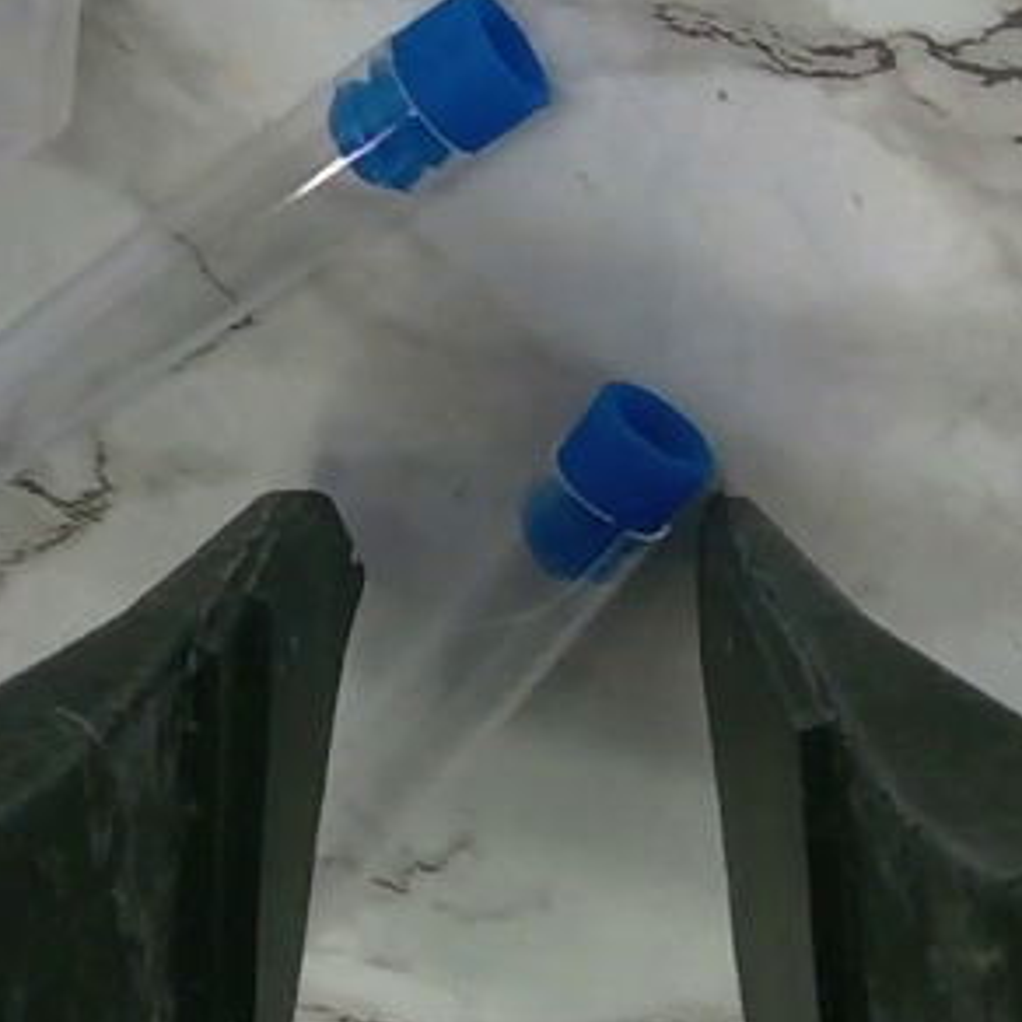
Q: What's the minimum gripper opening that fits around the blue cap at 628,477?
A: The blue cap at 628,477 measures 1.3 cm across.
Q: what is distance of the tube at 442,85 to the camera
A: The distance between the lens and the tube at 442,85 is 13.0 cm.
Q: What would the blue cap at 628,477 measure tip to tip?
A: Measured along its longest side, the blue cap at 628,477 is about 2.1 cm.
